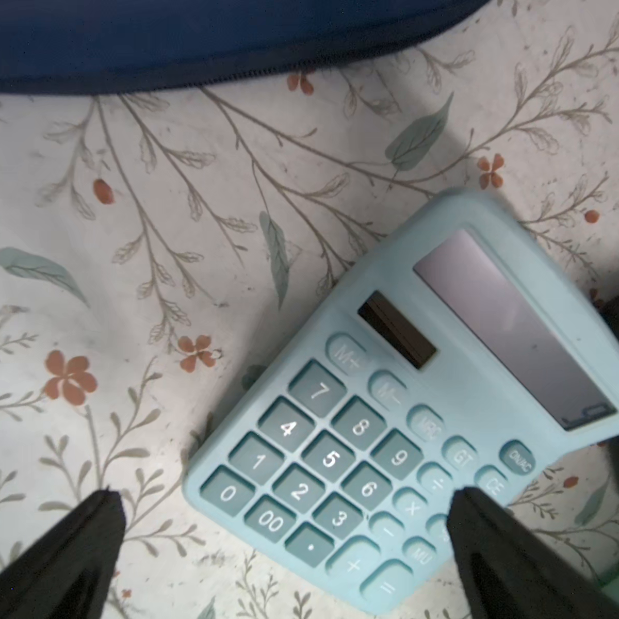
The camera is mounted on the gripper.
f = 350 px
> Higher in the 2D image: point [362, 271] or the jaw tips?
point [362, 271]
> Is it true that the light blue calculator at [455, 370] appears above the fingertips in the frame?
yes
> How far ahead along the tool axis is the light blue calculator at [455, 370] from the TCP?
around 0.039 m
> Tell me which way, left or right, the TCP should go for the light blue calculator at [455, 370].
right
